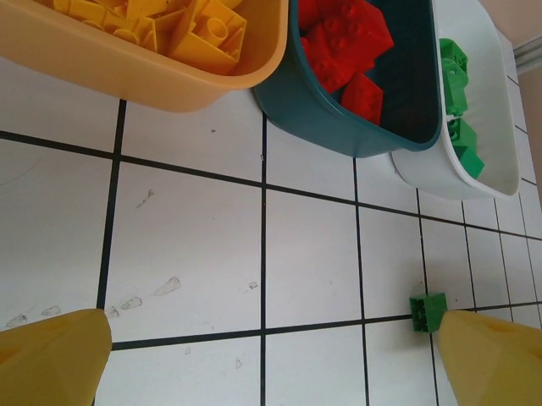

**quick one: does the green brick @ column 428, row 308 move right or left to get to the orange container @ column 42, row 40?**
left

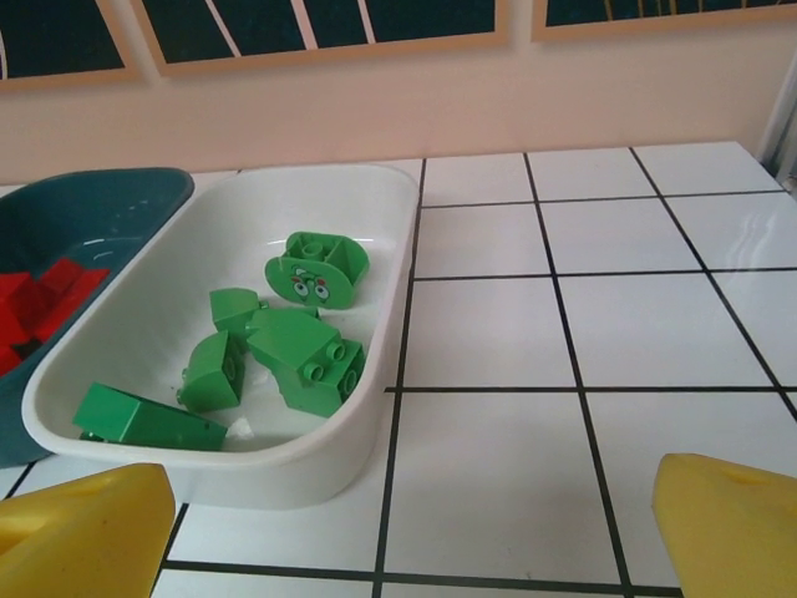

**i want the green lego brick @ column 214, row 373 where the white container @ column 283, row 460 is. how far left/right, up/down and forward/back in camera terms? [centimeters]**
5.5 cm right, 2.1 cm down, 7.9 cm back

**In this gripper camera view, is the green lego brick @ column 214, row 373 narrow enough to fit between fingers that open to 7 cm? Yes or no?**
yes

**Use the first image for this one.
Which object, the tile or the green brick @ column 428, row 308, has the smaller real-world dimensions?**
the green brick

